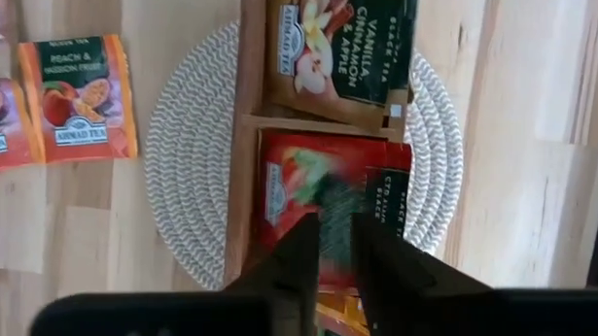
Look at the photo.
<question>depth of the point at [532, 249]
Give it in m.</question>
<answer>0.200 m.</answer>
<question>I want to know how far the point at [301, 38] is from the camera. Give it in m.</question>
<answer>0.146 m.</answer>
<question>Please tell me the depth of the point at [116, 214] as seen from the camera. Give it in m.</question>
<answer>0.210 m.</answer>
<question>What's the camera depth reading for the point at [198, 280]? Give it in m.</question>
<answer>0.204 m.</answer>
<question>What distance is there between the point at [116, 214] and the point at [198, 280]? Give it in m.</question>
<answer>0.070 m.</answer>
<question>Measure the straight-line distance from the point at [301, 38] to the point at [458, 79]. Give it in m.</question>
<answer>0.108 m.</answer>
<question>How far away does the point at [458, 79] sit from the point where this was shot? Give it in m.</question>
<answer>0.192 m.</answer>
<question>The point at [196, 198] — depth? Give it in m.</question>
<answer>0.200 m.</answer>
